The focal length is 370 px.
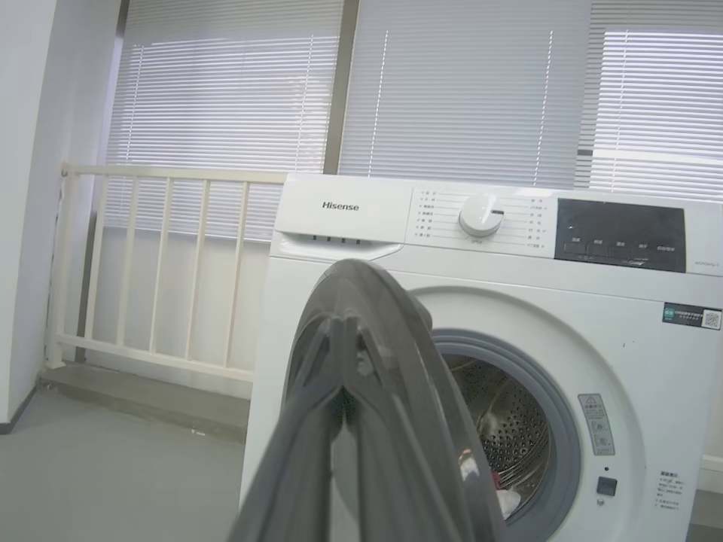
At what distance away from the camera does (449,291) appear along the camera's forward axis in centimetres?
48.9

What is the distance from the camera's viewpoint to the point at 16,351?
1011 mm

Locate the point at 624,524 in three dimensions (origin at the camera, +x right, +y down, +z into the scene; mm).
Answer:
(324, 313, 443)

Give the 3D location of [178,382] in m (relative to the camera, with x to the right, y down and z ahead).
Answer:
(-0.654, 0.404, 1.299)

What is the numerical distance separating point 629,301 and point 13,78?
1.45m

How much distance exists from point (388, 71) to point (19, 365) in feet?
4.85

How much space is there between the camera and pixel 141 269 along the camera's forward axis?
1.23 m

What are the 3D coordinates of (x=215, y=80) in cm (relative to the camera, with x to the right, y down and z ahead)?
(-53.3, -69.7, 130.1)

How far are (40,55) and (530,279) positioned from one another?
1335 mm

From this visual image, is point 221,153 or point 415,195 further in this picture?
point 221,153

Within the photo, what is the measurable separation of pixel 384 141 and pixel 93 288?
44.50 inches

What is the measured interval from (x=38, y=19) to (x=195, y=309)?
926mm

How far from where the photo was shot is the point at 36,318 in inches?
44.06

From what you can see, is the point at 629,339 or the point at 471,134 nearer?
the point at 629,339

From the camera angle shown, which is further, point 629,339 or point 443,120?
point 443,120

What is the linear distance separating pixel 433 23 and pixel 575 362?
1202mm

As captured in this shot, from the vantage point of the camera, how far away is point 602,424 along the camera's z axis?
1.495ft

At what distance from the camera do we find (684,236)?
43.6cm

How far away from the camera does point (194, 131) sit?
4.285 ft

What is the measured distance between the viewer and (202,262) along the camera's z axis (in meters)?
1.20

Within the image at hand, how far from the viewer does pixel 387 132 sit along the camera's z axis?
1216 mm
